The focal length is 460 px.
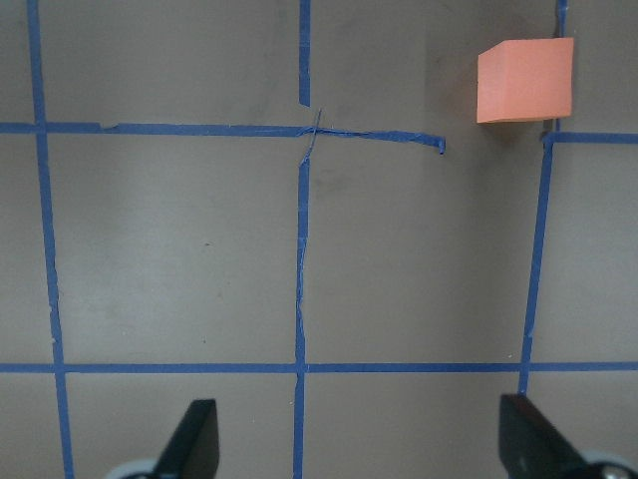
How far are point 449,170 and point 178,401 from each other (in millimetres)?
360

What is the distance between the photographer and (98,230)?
44.4 cm

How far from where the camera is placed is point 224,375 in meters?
0.48

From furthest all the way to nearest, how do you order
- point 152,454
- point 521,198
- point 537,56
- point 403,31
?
point 152,454 → point 521,198 → point 403,31 → point 537,56

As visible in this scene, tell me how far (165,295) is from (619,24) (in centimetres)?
50.4

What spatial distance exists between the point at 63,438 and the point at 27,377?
0.07 meters

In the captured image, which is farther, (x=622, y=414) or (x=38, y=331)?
(x=622, y=414)

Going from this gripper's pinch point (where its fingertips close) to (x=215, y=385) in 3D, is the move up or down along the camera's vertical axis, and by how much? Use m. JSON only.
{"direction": "down", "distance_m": 0.092}

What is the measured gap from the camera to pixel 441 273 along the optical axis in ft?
1.53

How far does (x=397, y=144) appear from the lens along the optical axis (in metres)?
0.44

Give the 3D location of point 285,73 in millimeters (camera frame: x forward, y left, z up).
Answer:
(425, 32, 154)

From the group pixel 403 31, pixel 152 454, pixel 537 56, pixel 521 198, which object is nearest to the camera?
pixel 537 56

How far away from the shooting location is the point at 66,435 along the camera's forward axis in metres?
0.48

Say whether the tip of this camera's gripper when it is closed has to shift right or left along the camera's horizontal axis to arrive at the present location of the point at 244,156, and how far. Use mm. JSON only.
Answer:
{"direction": "left", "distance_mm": 84}

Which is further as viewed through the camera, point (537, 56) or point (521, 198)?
point (521, 198)

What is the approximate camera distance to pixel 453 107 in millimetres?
437

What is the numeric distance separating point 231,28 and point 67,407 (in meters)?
0.41

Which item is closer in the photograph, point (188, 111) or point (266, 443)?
point (188, 111)

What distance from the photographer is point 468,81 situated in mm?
433

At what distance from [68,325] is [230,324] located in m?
0.16

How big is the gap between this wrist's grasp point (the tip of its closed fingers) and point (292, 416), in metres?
0.35

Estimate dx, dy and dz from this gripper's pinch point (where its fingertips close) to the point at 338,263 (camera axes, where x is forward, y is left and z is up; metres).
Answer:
(0.299, -0.006, 0.035)

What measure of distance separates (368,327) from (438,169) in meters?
0.17

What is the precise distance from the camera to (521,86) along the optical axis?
1.241 feet

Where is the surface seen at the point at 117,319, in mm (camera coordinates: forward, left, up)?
(461, 203, -78)

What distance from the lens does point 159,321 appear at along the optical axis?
0.46m

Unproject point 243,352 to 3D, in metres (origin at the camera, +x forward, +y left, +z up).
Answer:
(0.473, 0.078, -0.114)
